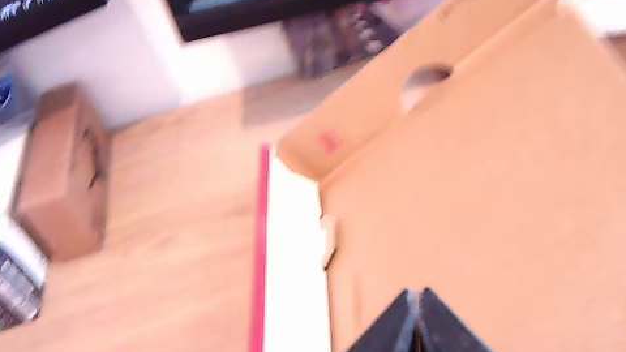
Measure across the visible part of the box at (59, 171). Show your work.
Real size: about 6.2 cm
Endpoints: (25, 170), (106, 173)
Size in pixels = sqrt((106 - 25)^2 + (173 - 170)^2) = 81 px
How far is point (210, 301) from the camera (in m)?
0.36
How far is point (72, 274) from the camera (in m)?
0.40
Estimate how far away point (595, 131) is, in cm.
26.6
